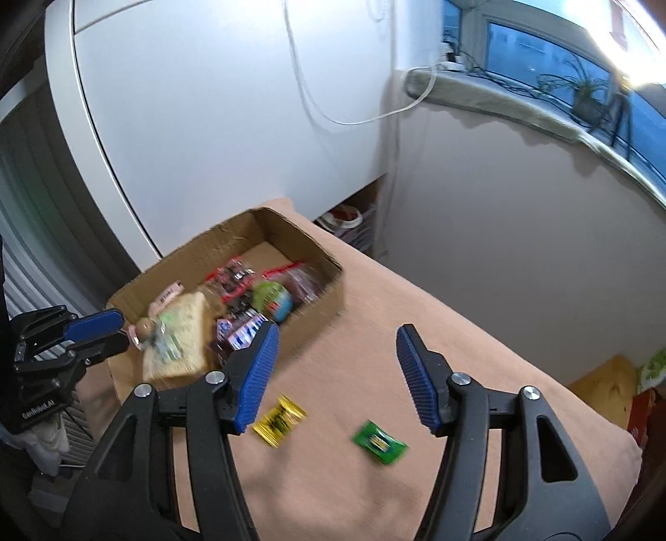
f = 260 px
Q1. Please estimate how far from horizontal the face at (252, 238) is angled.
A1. approx. 79°

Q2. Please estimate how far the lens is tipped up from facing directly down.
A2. approx. 39°

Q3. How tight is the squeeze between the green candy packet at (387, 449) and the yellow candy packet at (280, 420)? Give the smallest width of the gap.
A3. approx. 48 millimeters

